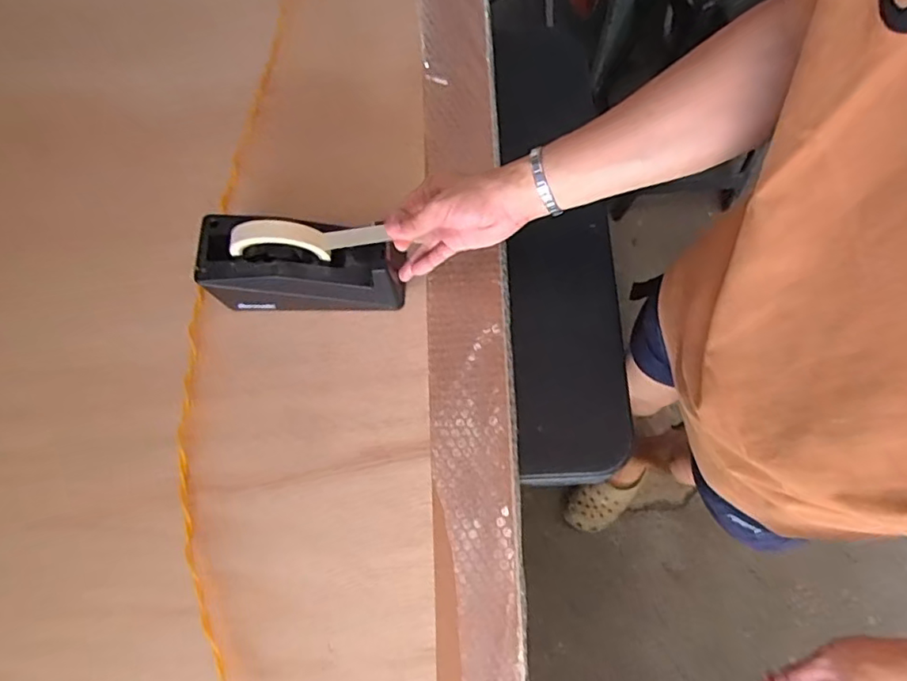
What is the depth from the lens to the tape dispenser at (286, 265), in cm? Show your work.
Edges: (194, 262), (402, 262)
True size across the view: about 21.6 cm
Size in pixels = 402 - 194 = 208 px
Focal length: about 560 px
Distance = focal length * true size / size in pixels = 560 * 21.6 / 208 = 58.2 cm
